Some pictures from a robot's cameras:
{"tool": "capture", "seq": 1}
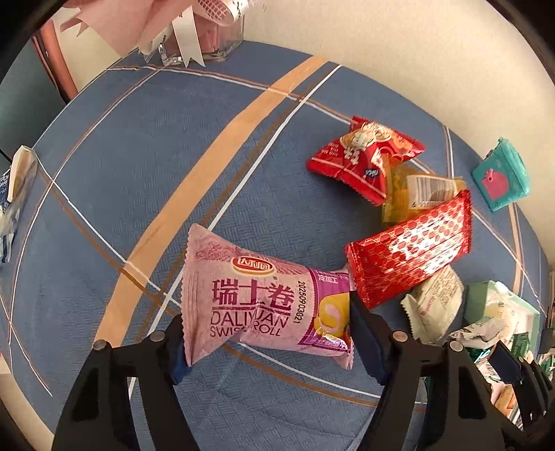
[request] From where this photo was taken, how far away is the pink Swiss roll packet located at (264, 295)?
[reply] 8.1 centimeters.
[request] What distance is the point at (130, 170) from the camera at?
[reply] 15.3 centimeters.
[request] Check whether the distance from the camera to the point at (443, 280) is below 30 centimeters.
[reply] Yes.
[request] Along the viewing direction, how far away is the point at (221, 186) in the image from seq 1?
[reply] 15.5 centimeters.
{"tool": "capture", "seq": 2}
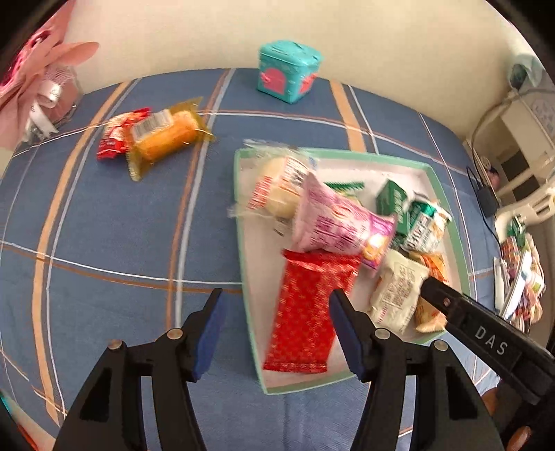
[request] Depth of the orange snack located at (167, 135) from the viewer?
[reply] 19.1 centimeters.
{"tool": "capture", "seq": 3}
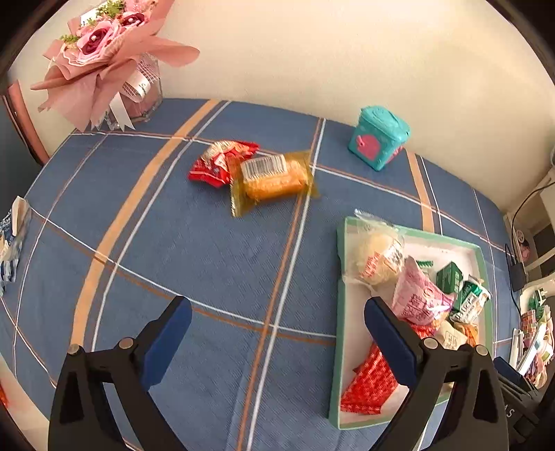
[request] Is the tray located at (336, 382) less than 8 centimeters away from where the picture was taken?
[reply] No.
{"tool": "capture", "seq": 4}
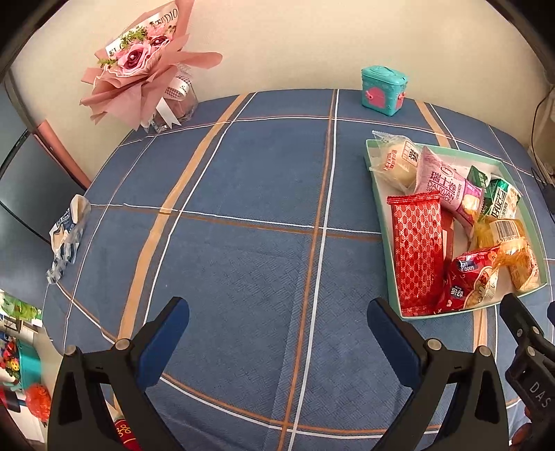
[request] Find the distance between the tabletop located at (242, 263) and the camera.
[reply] 23.1 centimeters.
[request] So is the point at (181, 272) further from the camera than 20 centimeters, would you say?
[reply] Yes.
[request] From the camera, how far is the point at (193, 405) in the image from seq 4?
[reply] 16.0 centimeters.
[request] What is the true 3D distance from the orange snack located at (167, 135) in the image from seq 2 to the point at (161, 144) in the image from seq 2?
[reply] 1.1 centimeters.
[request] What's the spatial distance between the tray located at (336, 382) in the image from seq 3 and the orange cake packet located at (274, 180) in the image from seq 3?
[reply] 22.2 centimeters.
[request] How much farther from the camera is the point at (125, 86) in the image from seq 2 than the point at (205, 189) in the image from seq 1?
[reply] 10.7 centimeters.
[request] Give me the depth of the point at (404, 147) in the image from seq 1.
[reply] 13.5 centimeters.
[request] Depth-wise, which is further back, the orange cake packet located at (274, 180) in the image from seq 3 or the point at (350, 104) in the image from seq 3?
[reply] The point at (350, 104) in the image from seq 3.
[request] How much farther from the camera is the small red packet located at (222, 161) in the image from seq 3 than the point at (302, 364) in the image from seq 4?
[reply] 6.6 centimeters.
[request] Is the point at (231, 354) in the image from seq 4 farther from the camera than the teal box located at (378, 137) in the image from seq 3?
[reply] No.
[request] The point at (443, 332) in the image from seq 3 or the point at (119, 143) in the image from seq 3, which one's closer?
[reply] The point at (443, 332) in the image from seq 3.
